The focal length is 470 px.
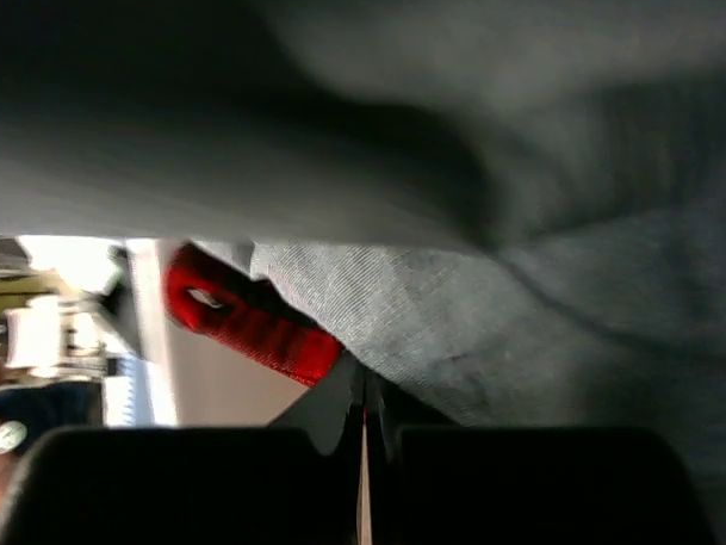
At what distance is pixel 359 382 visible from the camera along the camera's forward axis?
0.098 m

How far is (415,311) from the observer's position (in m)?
0.109

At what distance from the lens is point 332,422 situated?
3.06 inches

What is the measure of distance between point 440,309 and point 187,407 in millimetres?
118

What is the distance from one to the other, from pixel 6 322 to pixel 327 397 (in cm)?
86.0

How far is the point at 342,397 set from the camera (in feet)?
0.300

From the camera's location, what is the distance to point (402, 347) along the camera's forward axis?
4.28 inches

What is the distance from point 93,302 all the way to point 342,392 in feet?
0.786

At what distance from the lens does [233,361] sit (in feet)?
0.623

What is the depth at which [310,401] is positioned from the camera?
9.0 centimetres

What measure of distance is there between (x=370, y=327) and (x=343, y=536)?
0.052 meters

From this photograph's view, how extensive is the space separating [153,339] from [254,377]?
0.142 feet

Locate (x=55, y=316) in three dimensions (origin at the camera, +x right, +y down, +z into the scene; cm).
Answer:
(-50.8, 7.3, 77.0)

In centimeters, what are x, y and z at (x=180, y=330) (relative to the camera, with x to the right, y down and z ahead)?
(-7.1, 2.3, 18.3)

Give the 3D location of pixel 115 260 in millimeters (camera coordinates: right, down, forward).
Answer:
(-133, -6, 251)

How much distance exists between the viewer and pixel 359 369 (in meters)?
0.111

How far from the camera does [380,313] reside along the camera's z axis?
0.112m
